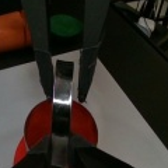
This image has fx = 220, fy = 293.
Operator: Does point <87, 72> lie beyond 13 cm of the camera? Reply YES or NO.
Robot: YES
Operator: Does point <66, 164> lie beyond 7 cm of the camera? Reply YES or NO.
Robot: YES
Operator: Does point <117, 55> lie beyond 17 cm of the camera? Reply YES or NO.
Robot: YES
